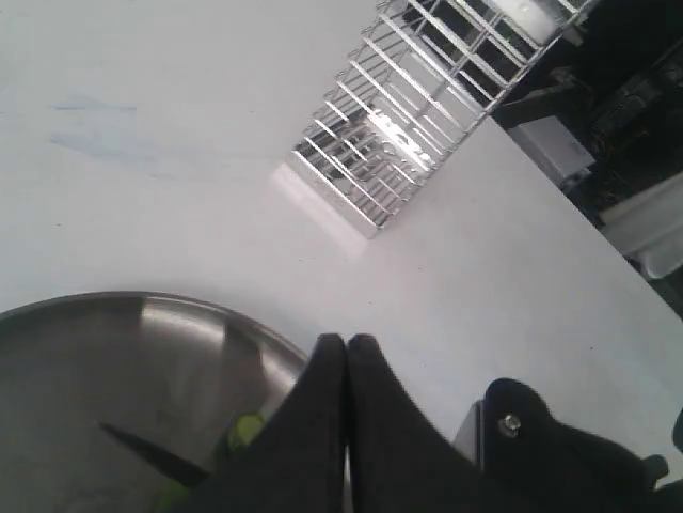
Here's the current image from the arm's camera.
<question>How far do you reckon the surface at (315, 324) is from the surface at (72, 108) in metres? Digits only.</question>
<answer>0.223</answer>
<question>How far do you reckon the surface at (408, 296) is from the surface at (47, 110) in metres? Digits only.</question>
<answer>0.286</answer>
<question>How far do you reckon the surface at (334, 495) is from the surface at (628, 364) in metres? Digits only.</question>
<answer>0.529</answer>
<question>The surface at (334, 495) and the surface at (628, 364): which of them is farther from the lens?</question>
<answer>surface at (628, 364)</answer>
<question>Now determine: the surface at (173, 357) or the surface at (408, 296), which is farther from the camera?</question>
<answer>surface at (408, 296)</answer>
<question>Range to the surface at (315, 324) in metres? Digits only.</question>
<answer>0.345</answer>
